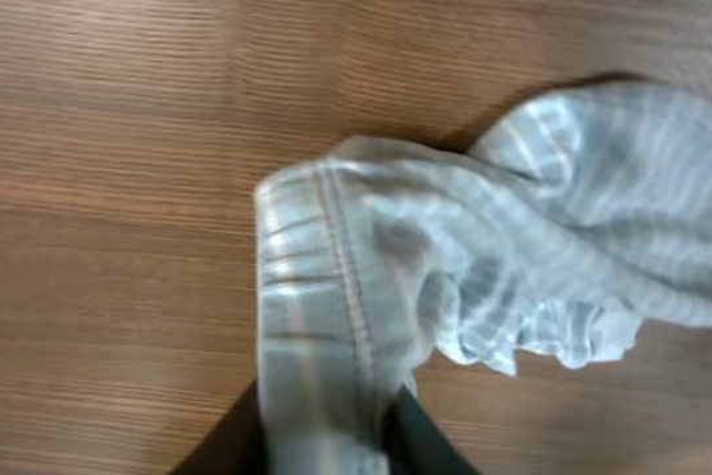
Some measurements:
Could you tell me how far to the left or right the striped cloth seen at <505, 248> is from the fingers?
7.6 cm to the right.
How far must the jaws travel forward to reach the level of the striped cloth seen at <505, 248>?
Around 9.5 cm.
